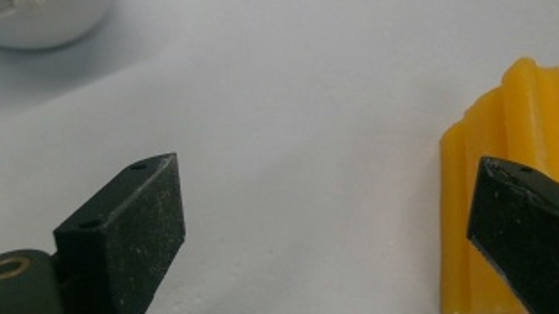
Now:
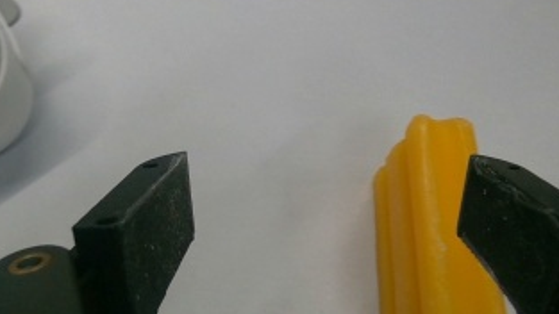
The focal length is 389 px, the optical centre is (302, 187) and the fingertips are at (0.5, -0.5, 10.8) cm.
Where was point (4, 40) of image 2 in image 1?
out of view
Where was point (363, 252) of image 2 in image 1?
[427, 205]
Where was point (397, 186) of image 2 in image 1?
[483, 135]
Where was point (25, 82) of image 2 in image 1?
out of view
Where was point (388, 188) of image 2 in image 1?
[465, 141]
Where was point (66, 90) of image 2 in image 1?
[141, 0]
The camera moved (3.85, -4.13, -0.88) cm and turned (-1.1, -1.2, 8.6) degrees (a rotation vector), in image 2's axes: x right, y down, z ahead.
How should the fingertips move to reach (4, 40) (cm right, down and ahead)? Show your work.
In image 1: out of view, so can't triangulate
Depth ≈ 18.5 cm
Right of the camera ≈ -14.3 cm
Down from the camera ≈ -7.1 cm
From the fingertips = (right, down, depth) - fingertips = (-14.3, -7.1, 18.5) - (0.5, -0.5, 10.8) = (-14.8, -6.6, 7.7) cm
Between the fingers? no
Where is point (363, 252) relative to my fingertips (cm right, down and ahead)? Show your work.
In image 1: (427, 205)
Lens distortion: small
Without the rotation = (427, 205) rotated by (1.1, 1.2, -8.6) degrees = (437, 178)
Disparity in x = 437 - 363 = 74 px
Pixels from centre = 437 - 302 = 135 px
Depth = (focal length · move right - pixels from centre · move ahead) / disparity = (389 · 3.85 - 135 · (-0.88)) / 74 = (1497.65 - (-118.8)) / 74 = 1616.45 / 74 = 21.8 cm
Right of the camera = (x - centre x) · depth / focal length = (363 - 302) · 21.8 / 389 = 3.4 cm
Down from the camera = (y - centre y) · depth / focal length = (252 - 187) · 21.8 / 389 = 3.6 cm
From the fingertips = (right, down, depth) - fingertips = (3.4, 3.6, 21.8) - (0.5, -0.5, 10.8) = (2.9, 4.1, 11.0) cm
Between the fingers? no
